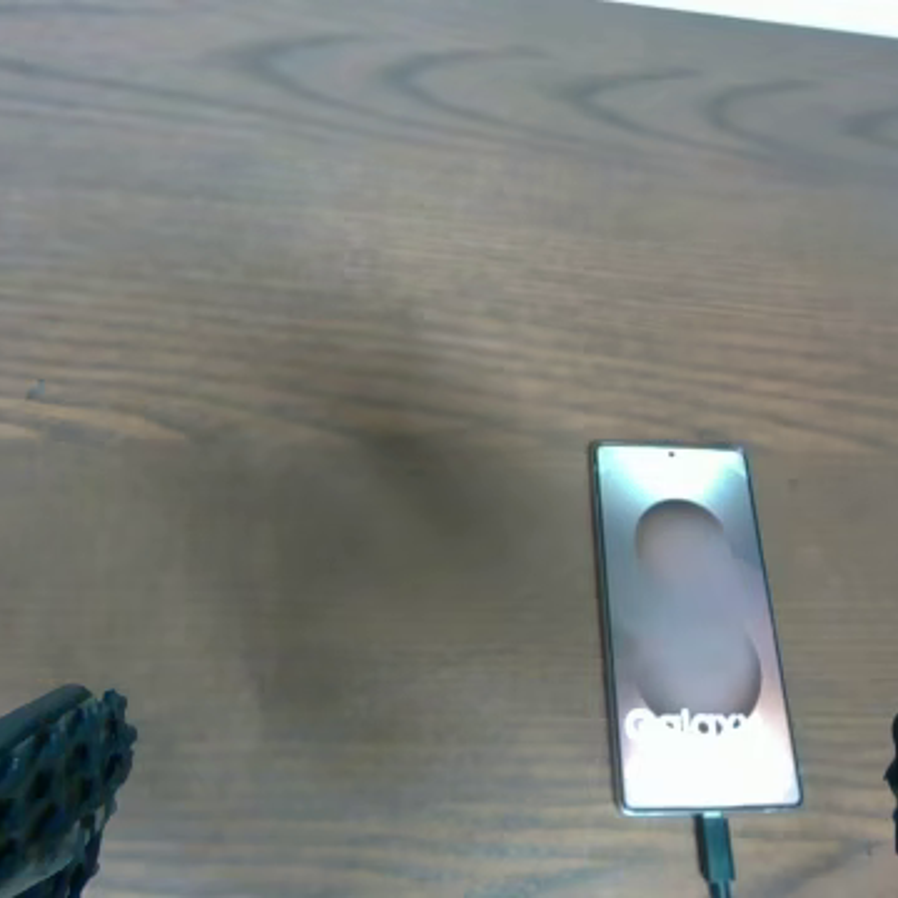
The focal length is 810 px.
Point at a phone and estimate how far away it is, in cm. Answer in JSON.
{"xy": [699, 722], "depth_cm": 33.4}
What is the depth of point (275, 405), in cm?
37.5
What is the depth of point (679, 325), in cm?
43.9
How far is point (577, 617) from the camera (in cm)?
35.4
